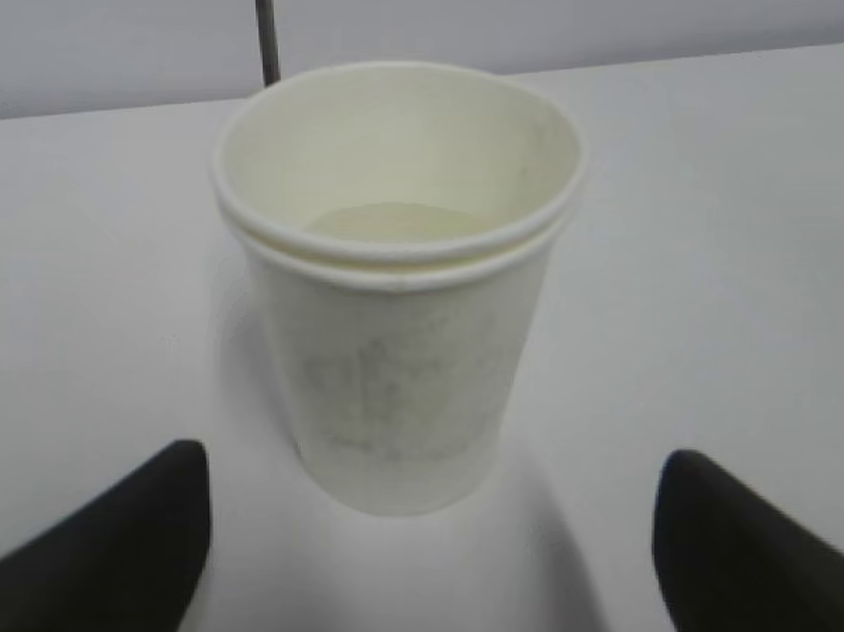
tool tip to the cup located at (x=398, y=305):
3.4 centimetres.
